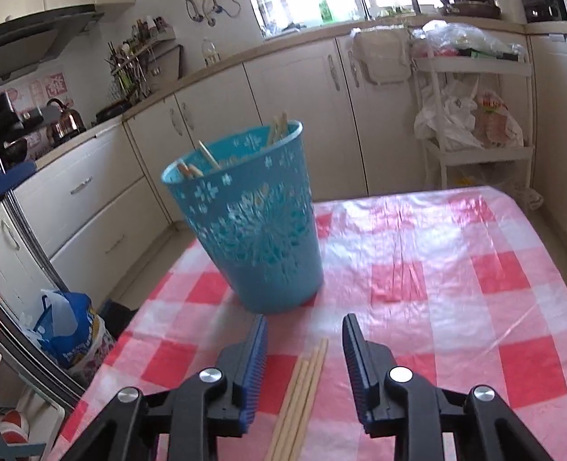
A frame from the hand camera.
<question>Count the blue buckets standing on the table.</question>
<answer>One bucket</answer>
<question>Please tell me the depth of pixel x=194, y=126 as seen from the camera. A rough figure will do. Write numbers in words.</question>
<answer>One thousand one hundred eighty-three millimetres.</answer>
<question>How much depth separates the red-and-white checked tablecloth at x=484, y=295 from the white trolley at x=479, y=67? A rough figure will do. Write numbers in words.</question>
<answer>Three hundred fifteen millimetres.</answer>
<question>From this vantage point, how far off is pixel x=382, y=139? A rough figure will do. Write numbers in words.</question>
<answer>Nine hundred eighty-seven millimetres.</answer>
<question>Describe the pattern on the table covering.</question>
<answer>It has a red, pink and white checked pattern.</answer>
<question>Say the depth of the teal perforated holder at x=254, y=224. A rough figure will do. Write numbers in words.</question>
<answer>Two hundred eight millimetres.</answer>
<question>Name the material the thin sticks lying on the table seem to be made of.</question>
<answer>Wood</answer>
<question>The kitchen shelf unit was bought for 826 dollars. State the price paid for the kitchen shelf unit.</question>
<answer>The kitchen shelf unit cost 826 dollars.</answer>
